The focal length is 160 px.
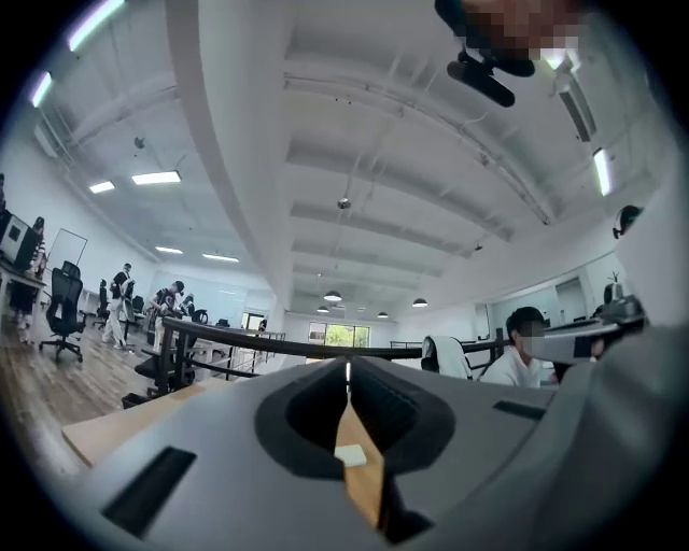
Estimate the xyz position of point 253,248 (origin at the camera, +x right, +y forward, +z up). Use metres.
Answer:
(-1.318, 2.188, 0.404)

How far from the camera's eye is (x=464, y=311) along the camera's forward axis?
4.586 m

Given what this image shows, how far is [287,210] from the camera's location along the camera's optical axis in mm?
3337

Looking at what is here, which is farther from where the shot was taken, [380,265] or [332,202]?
[380,265]

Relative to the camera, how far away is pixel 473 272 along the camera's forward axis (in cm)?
433.2

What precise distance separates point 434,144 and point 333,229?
280.0 cm

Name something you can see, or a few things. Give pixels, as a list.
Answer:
- case [350, 455]

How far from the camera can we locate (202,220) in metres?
3.345

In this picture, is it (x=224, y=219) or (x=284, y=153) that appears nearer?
(x=284, y=153)

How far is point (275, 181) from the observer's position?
216.9cm

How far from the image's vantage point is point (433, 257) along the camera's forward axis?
4.743 m

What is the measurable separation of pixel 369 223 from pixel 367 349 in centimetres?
325.7

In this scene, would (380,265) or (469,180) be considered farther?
(380,265)

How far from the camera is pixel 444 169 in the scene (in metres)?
2.195

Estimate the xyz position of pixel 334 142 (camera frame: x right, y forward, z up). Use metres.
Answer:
(-0.142, 2.063, 2.023)

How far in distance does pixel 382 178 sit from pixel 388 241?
1.952 m

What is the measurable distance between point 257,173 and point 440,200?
121.86 inches

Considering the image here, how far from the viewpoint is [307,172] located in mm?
2552
